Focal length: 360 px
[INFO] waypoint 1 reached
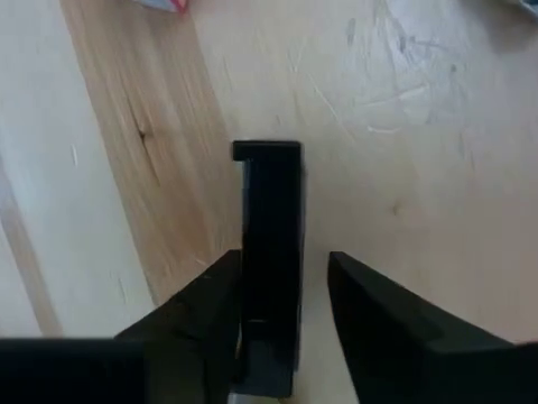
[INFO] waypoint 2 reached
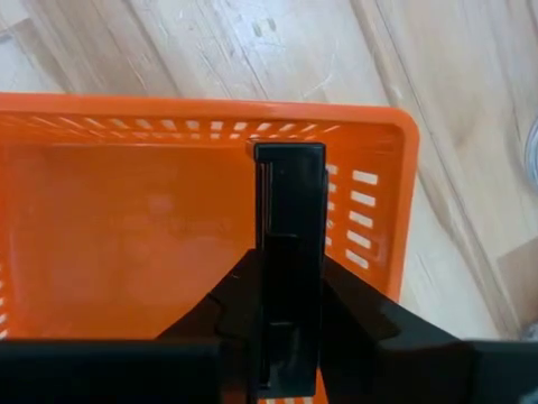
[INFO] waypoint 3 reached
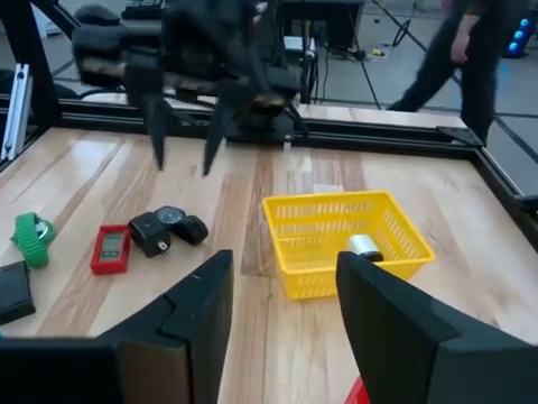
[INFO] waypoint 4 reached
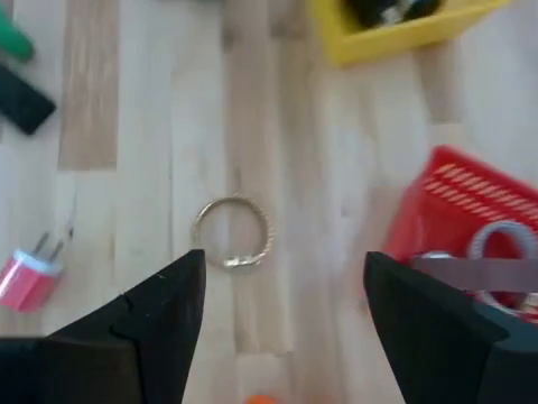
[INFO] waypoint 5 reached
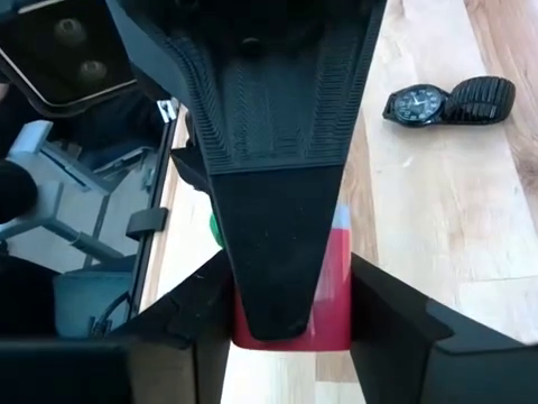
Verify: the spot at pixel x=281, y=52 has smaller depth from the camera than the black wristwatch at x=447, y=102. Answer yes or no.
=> Yes
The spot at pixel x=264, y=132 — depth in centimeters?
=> 7.3 cm, roughly.
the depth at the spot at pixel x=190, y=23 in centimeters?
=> Looks like 6.8 cm.
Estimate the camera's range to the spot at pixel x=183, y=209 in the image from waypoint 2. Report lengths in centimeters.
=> About 15.2 cm from the camera.
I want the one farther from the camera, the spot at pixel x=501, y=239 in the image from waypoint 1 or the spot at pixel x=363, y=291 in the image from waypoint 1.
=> The spot at pixel x=501, y=239 in the image from waypoint 1, it's more distant.
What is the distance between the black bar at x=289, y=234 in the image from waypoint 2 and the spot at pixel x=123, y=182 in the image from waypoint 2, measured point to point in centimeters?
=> Roughly 8.9 cm.
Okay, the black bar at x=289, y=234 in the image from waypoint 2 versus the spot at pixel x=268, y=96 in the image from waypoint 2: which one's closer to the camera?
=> The black bar at x=289, y=234 in the image from waypoint 2 is nearer.
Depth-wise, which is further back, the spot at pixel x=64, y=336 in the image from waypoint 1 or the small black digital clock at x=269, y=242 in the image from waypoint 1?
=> The spot at pixel x=64, y=336 in the image from waypoint 1 lies farther out.
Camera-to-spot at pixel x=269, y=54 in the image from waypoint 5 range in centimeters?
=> 7.1 cm from the camera.
